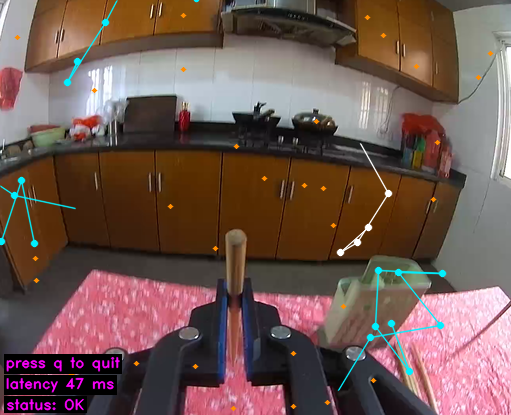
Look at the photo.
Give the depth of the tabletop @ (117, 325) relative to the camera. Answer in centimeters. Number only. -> 30.0
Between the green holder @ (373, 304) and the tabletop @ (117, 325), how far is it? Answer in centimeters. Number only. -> 37.4
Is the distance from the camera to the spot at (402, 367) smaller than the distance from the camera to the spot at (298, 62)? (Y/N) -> Y
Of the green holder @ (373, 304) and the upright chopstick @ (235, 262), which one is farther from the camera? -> green holder
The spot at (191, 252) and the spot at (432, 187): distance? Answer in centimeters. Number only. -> 179.6
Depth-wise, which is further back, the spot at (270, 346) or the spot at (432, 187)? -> spot at (432, 187)
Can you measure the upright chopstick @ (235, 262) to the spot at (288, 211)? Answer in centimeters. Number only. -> 135.8
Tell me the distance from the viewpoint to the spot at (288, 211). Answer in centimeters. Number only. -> 143.6
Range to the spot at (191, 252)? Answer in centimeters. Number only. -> 149.7
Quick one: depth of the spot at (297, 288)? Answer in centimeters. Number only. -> 137.1
